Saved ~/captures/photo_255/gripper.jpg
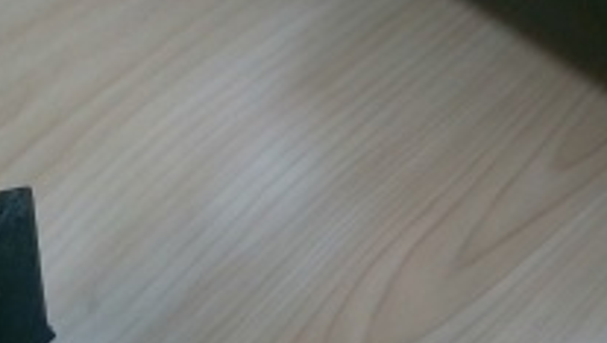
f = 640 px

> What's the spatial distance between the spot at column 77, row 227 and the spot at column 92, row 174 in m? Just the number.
0.019
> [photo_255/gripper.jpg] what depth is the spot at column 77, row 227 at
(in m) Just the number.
0.185
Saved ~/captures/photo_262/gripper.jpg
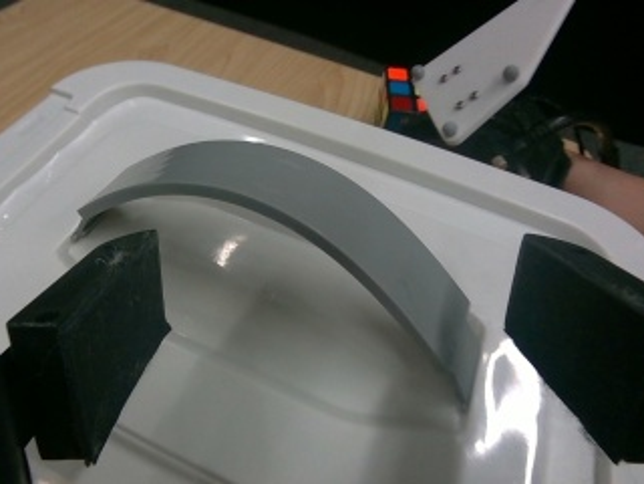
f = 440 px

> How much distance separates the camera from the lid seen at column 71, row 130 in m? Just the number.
0.165
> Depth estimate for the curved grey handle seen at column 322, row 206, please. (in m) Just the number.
0.106
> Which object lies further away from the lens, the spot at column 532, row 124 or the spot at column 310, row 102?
spot at column 310, row 102
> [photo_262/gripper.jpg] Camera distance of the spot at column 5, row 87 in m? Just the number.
0.368
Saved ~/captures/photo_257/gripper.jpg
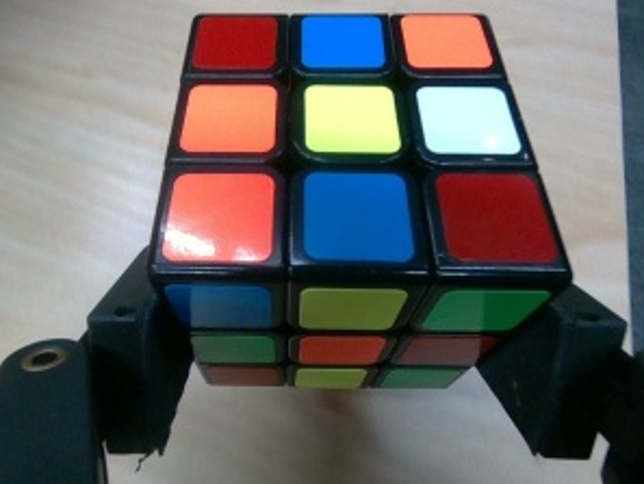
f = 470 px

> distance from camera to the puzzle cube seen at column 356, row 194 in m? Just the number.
0.063
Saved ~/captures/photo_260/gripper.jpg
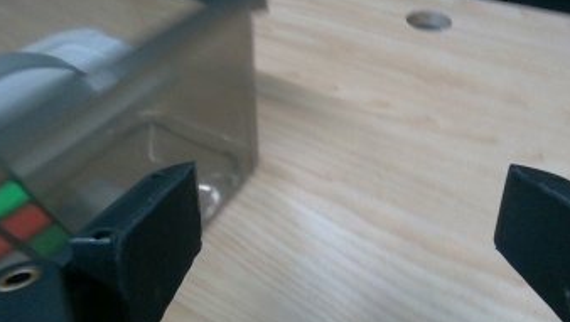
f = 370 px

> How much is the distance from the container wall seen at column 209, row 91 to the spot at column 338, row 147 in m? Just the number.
0.113
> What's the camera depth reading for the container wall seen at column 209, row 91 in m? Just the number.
0.189
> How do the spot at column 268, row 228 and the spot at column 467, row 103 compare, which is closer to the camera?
spot at column 268, row 228
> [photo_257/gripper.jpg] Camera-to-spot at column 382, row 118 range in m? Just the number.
0.069
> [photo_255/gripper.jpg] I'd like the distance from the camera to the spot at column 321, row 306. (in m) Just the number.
0.179
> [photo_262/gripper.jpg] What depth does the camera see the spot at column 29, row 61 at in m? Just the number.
0.393
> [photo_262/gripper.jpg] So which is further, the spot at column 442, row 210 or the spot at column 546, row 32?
spot at column 546, row 32
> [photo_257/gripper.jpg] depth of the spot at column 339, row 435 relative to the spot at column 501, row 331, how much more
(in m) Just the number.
0.061
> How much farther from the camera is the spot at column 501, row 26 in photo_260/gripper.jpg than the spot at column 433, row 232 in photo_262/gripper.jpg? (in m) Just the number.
0.216
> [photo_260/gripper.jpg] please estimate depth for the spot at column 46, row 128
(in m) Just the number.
0.124
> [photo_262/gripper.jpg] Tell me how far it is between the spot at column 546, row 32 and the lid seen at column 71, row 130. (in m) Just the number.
0.205
